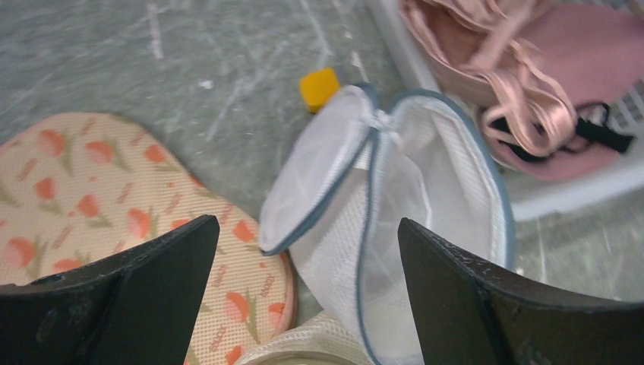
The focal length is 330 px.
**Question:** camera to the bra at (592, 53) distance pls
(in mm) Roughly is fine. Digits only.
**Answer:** 307

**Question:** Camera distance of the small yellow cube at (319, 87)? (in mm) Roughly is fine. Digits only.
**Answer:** 359

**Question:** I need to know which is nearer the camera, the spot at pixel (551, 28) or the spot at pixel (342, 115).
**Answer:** spot at pixel (342, 115)

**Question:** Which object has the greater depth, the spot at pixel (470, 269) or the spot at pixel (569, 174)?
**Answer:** spot at pixel (569, 174)

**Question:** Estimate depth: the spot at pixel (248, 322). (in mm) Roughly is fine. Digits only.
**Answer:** 295

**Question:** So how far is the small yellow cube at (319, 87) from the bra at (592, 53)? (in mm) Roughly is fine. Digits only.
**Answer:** 265

